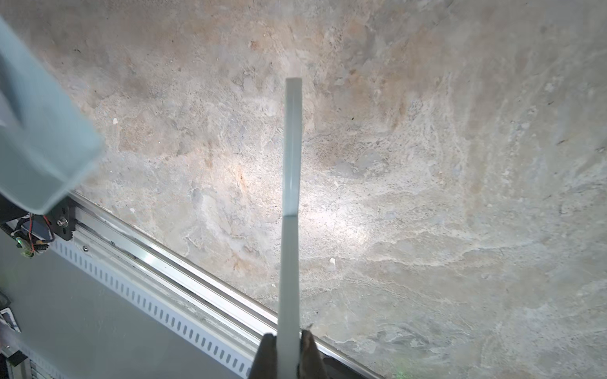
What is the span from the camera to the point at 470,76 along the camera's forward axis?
8.34 inches

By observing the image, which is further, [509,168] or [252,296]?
[252,296]

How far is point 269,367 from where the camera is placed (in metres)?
0.07

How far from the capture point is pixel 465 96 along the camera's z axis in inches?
8.50

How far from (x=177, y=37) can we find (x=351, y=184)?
222 millimetres

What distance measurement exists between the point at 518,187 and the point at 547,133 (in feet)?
0.13

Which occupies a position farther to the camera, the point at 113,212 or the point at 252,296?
the point at 113,212

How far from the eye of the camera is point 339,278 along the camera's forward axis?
11.36 inches

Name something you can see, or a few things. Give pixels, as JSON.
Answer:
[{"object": "pale blue brush", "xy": [292, 156]}]

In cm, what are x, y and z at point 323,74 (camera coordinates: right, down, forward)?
(1.6, -9.3, 23.7)

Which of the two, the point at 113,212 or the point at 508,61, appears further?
the point at 113,212

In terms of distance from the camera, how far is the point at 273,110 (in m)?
0.26

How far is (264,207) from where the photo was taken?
289mm

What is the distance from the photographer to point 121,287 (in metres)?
0.39

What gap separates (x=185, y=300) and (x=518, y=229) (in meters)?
0.39

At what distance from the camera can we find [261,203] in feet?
0.95

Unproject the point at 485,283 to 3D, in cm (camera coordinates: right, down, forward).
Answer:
(16.2, 8.0, 25.0)

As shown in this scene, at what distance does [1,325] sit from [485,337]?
3.118 feet
